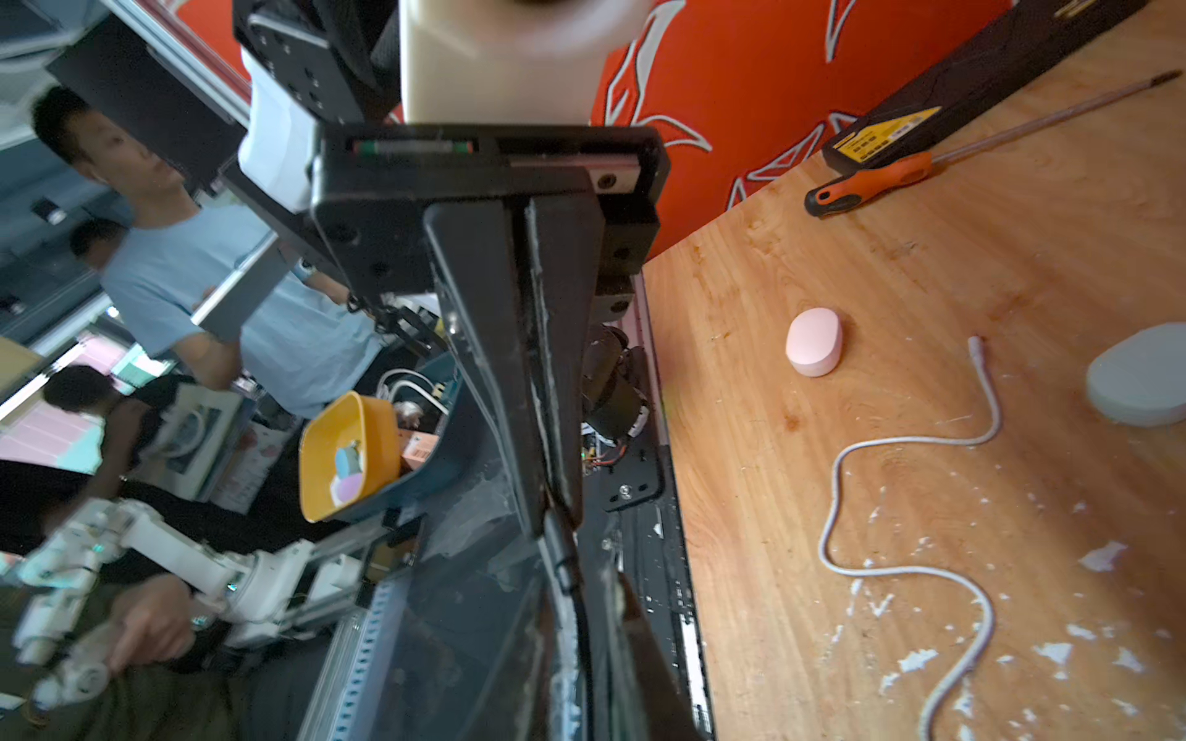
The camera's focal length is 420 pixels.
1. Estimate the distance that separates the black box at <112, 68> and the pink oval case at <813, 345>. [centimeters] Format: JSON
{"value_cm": 93.1}
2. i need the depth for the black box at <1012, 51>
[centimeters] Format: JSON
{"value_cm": 40.3}
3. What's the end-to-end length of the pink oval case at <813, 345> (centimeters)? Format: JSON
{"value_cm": 6.1}
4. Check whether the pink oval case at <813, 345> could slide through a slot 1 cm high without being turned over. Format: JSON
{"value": false}
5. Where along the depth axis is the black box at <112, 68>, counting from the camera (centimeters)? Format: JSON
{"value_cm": 55.9}
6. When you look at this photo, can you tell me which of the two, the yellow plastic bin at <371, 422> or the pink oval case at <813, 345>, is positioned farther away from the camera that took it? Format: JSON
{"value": "yellow plastic bin"}
